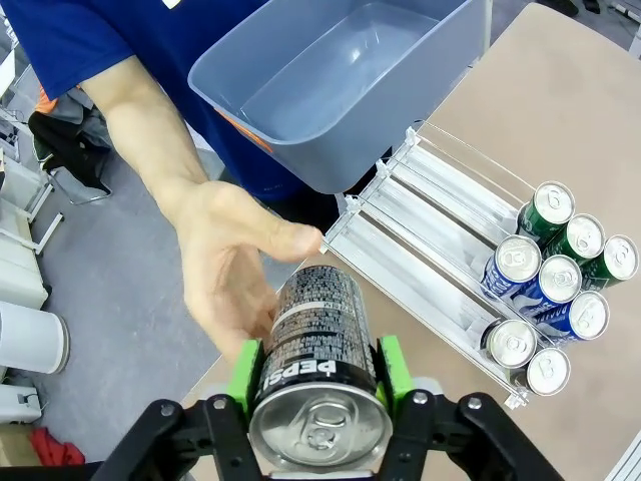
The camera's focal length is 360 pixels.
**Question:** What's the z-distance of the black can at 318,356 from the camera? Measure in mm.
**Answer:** 114mm.

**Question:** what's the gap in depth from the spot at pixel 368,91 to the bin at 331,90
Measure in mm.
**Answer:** 131mm.

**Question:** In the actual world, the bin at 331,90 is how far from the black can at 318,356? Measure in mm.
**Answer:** 342mm.

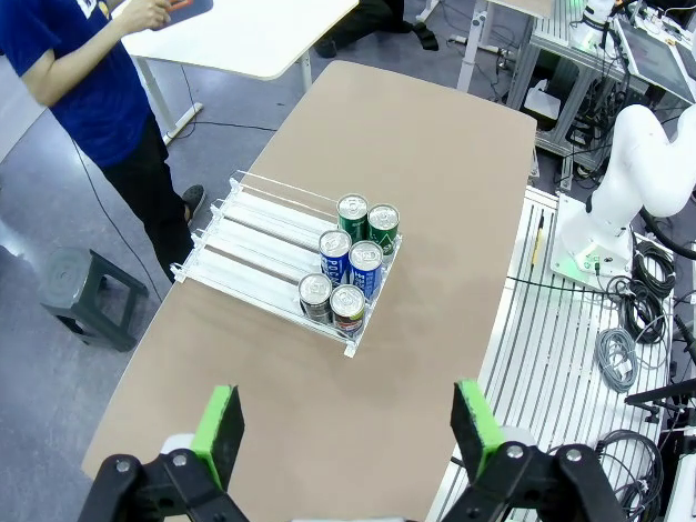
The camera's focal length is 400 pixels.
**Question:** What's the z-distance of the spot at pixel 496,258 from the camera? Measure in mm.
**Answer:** 757mm.

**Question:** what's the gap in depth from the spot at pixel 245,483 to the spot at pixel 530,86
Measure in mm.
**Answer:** 1373mm.

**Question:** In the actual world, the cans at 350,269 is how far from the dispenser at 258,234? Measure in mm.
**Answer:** 240mm.

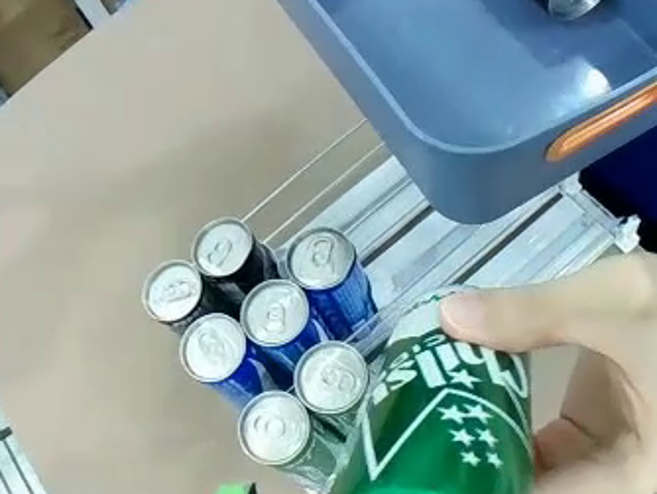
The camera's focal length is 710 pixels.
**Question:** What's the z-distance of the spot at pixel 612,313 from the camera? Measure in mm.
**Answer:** 220mm.

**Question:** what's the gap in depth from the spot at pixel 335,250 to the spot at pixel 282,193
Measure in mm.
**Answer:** 198mm.

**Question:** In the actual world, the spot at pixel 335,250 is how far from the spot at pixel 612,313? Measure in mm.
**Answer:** 319mm.

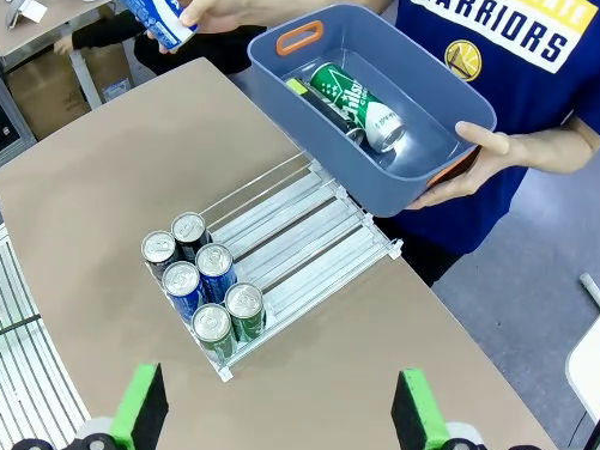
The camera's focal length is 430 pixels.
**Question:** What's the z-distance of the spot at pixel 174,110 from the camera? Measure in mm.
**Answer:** 911mm.

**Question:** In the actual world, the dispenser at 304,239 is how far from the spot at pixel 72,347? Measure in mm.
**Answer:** 451mm.

